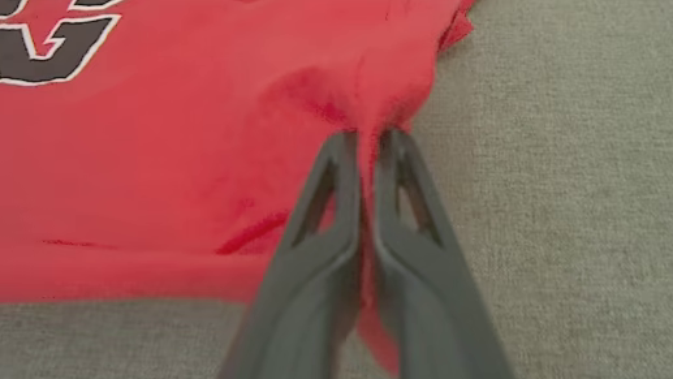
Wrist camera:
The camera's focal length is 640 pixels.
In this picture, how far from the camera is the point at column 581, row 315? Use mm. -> The point at column 581, row 315 sits about 183 mm away.
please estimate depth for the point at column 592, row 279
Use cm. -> About 18.9 cm from the camera.
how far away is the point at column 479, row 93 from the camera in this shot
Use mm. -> About 243 mm from the camera.
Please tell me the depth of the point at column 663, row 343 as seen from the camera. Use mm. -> Depth: 175 mm.
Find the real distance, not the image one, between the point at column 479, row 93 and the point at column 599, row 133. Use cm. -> 4.7 cm or so.
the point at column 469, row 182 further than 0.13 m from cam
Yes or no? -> Yes
